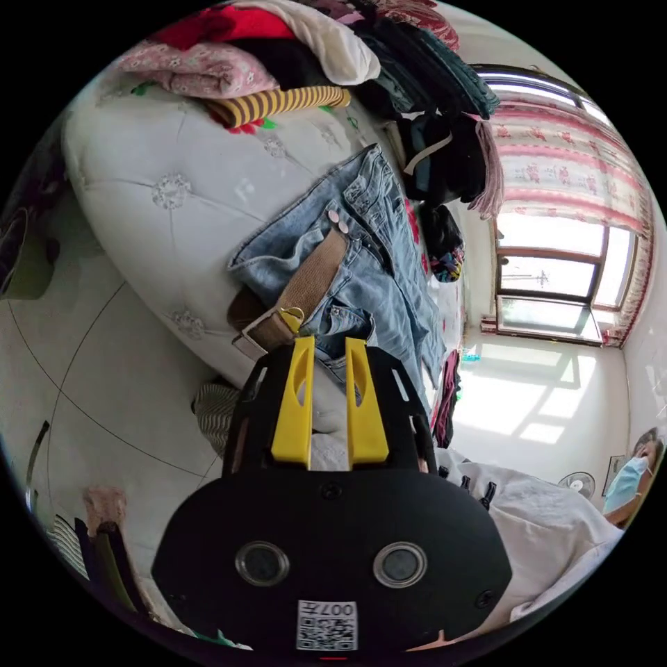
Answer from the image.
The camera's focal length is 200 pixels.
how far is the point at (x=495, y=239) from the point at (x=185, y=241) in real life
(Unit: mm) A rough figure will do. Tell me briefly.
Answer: Roughly 2590 millimetres in a straight line.
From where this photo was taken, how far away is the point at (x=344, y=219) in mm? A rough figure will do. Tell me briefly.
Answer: Maybe 243 millimetres.
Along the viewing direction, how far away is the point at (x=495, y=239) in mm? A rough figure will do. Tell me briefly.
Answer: Estimated at 1565 millimetres.
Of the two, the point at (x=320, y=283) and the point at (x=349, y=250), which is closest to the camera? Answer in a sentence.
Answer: It looks like the point at (x=320, y=283) is nearer.
